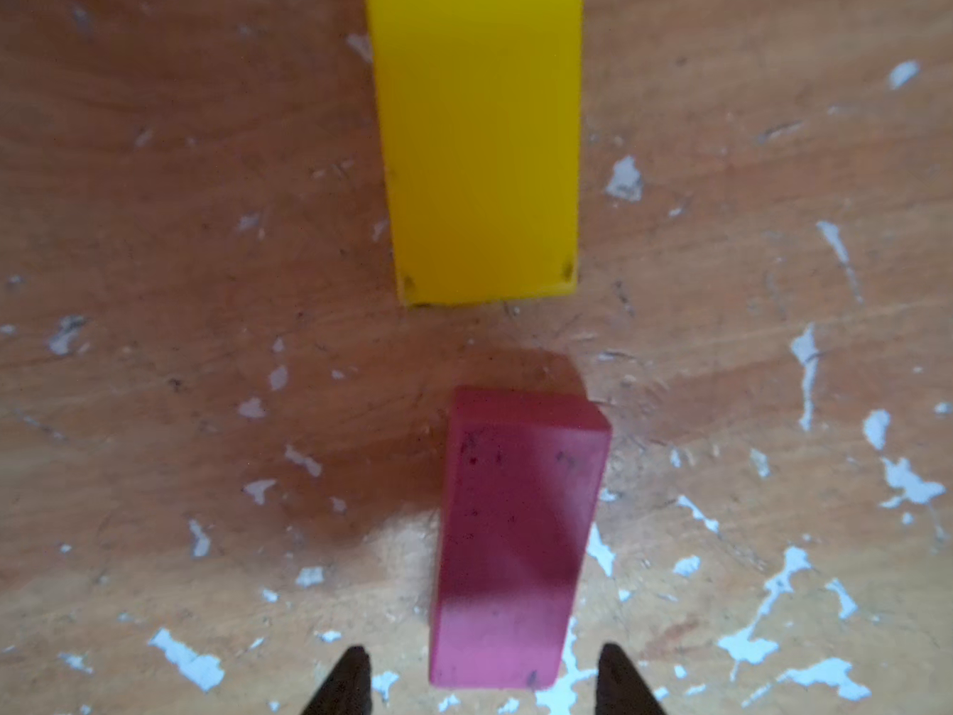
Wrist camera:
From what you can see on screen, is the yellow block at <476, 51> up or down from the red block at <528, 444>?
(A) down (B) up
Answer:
B
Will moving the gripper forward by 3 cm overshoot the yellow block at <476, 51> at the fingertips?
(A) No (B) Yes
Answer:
B
